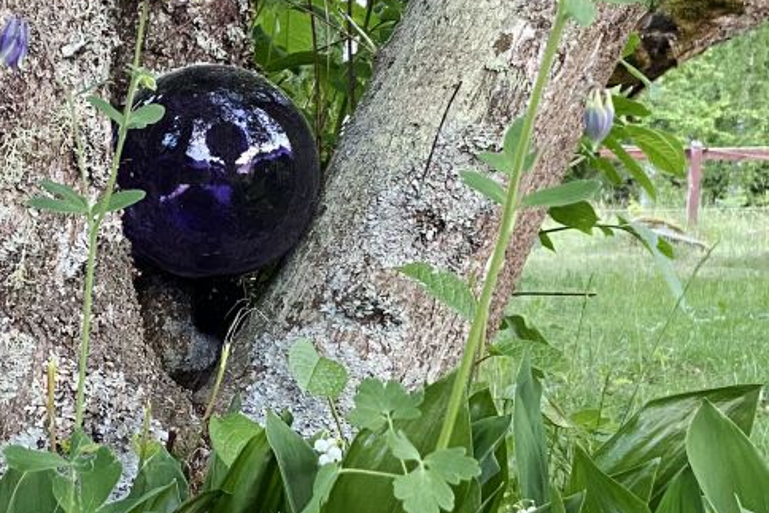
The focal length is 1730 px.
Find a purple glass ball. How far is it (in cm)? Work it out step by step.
Pixel: (218, 173)
Opposite edges: (196, 277), (243, 70)
Span in the image = √((243 - 196)² + (277 - 70)²) = 212 px
Real span ≈ 17.4 cm
Depth = focal length × real span / span in the image = 1730 × 17.4 / 212 = 142.0 cm
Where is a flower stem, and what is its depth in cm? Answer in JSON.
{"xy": [539, 75], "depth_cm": 89.3}
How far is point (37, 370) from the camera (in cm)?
135.0
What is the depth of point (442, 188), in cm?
144.5
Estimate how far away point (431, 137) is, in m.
1.45
